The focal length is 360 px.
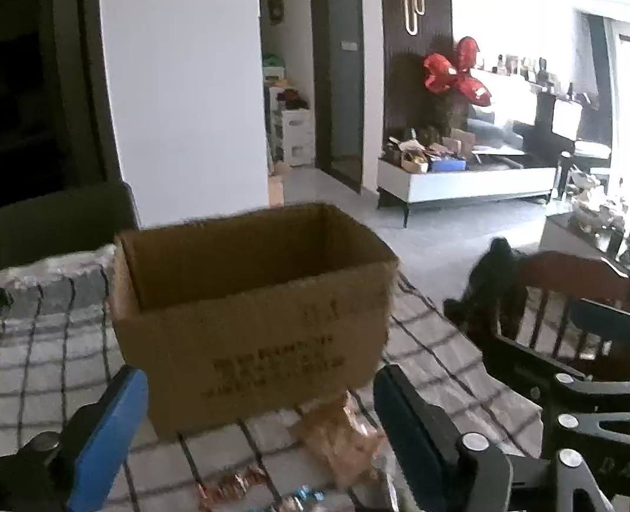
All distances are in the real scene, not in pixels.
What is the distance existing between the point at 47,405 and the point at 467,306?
61.4cm

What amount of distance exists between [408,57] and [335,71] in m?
0.965

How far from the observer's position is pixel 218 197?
4.823ft

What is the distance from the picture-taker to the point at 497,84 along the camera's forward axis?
8.549 feet

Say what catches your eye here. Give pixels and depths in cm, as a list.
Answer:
- cardboard box [253, 310]: 25.4 cm

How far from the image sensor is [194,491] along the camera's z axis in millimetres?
248

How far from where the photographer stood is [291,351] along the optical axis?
0.292 m

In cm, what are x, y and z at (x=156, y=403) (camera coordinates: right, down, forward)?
(-13.0, 12.4, 26.5)

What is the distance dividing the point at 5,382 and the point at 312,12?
3.676 metres

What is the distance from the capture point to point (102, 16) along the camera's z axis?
933 millimetres

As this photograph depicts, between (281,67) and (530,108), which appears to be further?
(281,67)

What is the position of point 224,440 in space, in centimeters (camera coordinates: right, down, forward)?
(-8.0, 17.1, 29.9)

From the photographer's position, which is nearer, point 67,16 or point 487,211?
point 67,16

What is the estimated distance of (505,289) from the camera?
518mm

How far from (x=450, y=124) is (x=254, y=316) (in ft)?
8.970

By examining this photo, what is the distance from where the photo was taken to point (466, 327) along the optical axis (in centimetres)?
53.8

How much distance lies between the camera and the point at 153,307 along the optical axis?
1.236 ft
